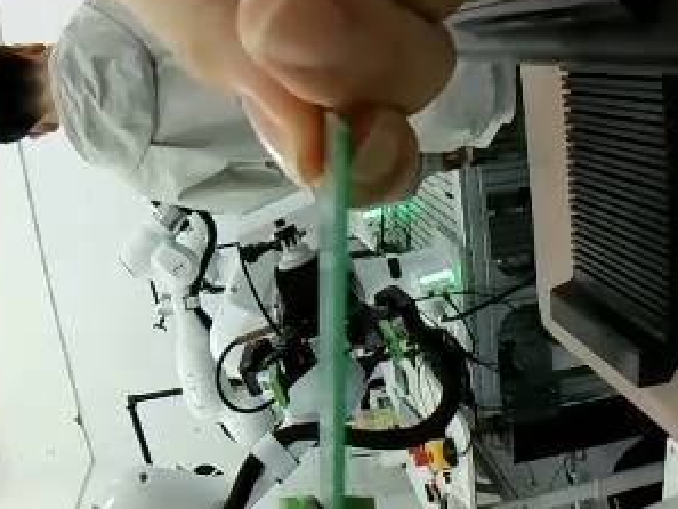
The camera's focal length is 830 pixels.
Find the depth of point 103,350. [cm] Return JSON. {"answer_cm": 550.7}
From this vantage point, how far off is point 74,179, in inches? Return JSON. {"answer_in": 205.5}
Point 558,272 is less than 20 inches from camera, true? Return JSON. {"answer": false}
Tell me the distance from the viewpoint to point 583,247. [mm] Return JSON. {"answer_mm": 717}
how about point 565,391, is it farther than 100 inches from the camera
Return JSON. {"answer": false}
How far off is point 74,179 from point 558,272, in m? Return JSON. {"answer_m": 4.836}
